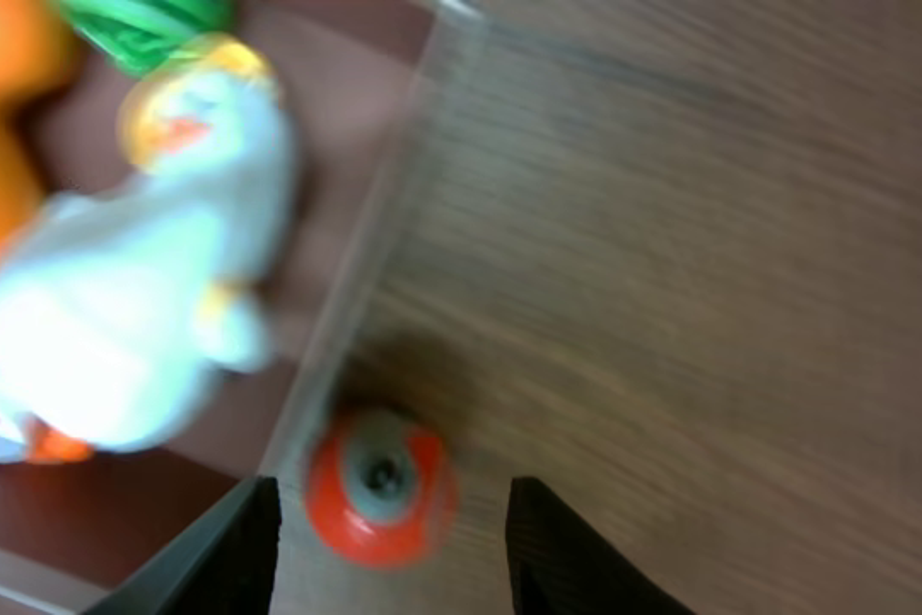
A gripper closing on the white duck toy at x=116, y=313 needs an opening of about 6.5 cm.
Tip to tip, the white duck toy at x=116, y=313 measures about 12.0 cm.
